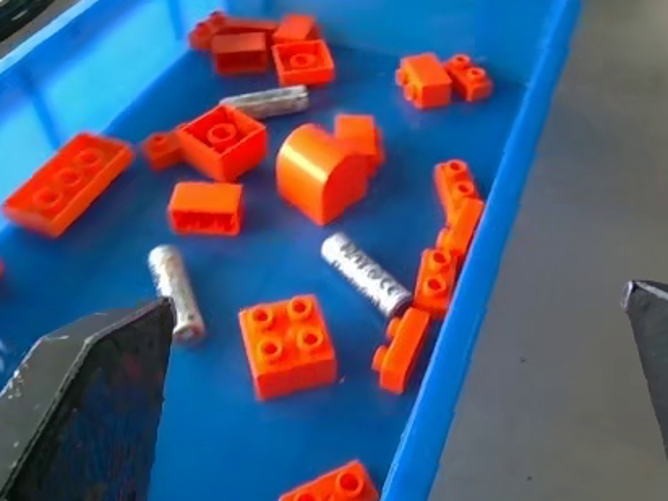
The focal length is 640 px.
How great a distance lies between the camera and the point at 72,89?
311 mm

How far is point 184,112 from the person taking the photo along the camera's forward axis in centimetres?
34.4

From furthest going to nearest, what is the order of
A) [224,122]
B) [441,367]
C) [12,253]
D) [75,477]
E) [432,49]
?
[432,49] > [224,122] > [12,253] > [441,367] > [75,477]

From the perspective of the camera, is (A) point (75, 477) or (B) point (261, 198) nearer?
(A) point (75, 477)

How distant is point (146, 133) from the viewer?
333 millimetres

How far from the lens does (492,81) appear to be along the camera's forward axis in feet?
1.18

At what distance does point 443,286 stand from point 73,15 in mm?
212

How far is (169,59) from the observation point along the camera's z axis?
14.67 inches

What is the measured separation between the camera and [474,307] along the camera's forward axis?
196 mm

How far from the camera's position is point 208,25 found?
0.39 meters

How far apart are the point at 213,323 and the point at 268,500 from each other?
0.253ft

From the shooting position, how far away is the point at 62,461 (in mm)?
62

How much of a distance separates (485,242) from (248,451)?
0.11 m

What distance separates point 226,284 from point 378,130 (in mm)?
110

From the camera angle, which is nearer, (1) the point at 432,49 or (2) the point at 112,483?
(2) the point at 112,483

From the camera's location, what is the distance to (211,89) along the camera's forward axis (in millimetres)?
357

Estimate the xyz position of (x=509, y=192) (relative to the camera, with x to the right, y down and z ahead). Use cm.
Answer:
(6.3, -2.1, 22.9)

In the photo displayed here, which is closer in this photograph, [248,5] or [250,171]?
[250,171]

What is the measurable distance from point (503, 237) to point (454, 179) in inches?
3.20

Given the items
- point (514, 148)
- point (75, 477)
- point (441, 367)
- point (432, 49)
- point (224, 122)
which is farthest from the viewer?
point (432, 49)

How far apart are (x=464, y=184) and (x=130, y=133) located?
0.563 ft

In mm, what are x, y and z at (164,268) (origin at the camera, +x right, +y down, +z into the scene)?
(-68, 8, 259)

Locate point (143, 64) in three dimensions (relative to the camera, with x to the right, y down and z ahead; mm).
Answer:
(-103, -101, 354)
